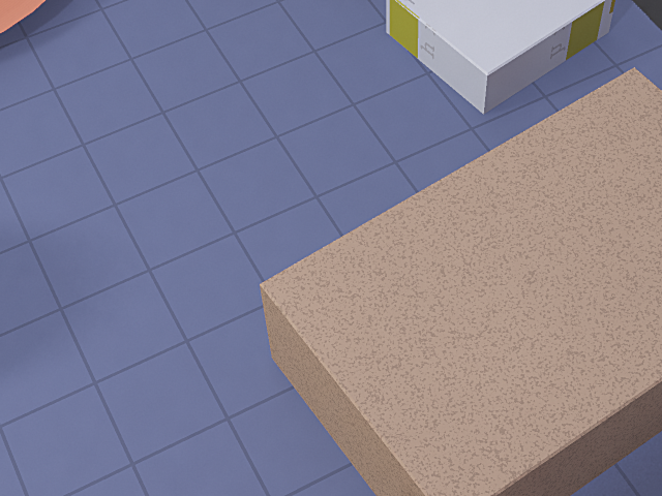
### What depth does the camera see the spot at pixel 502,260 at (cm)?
About 42.4 cm.

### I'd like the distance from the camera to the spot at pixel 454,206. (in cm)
That's 43.9 cm.

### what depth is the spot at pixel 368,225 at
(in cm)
43.5 cm or so.

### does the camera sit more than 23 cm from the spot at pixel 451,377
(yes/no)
Yes

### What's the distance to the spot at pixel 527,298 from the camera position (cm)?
Somewhere near 41.4 cm.

